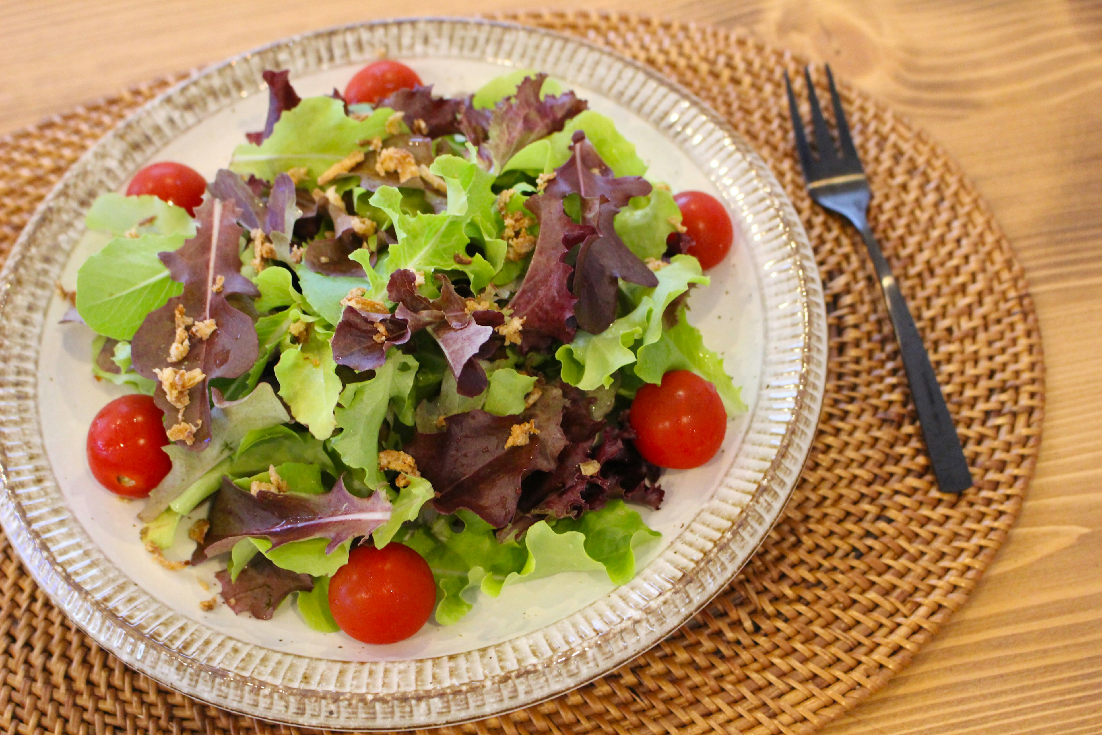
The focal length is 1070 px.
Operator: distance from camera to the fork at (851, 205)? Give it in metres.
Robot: 0.352 m
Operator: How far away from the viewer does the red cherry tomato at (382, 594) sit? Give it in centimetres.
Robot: 26.9 cm
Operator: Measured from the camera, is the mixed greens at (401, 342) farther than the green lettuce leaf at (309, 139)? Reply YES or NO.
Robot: NO
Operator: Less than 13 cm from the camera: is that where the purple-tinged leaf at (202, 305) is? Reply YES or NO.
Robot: NO
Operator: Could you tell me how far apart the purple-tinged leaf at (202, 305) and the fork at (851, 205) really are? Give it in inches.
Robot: 8.1 in
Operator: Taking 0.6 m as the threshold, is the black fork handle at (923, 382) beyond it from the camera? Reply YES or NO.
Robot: NO
